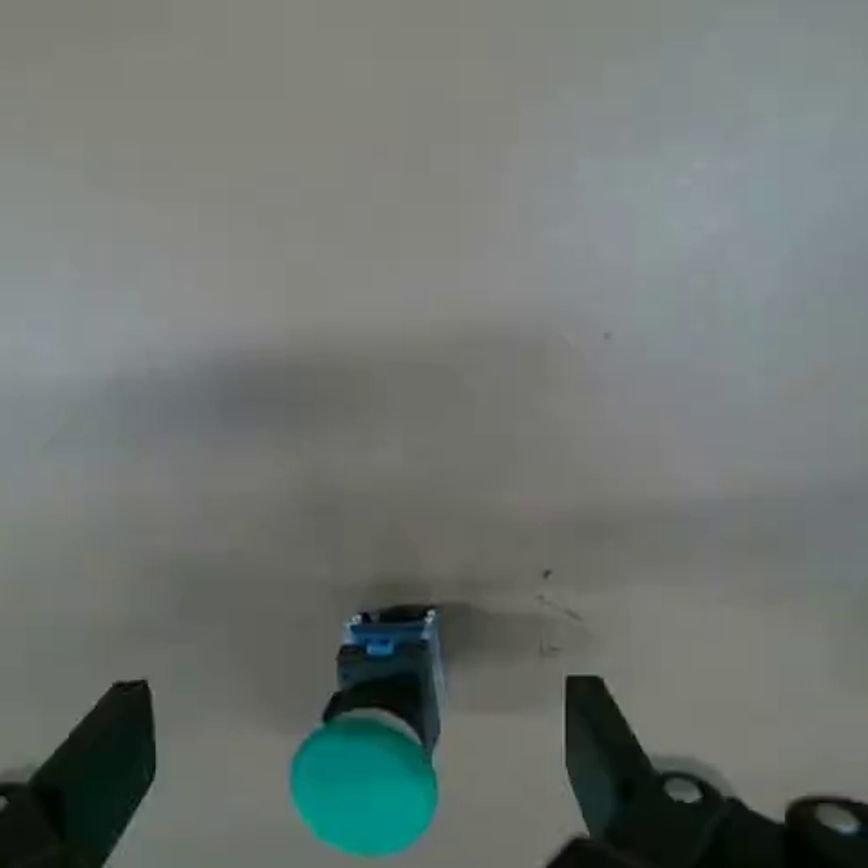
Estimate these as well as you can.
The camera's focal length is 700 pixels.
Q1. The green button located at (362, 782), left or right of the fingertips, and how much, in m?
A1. Left 0.002 meters

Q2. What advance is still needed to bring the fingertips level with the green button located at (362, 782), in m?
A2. 0.019 meters

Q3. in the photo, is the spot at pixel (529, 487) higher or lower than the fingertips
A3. Higher

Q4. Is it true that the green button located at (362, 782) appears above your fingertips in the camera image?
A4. No

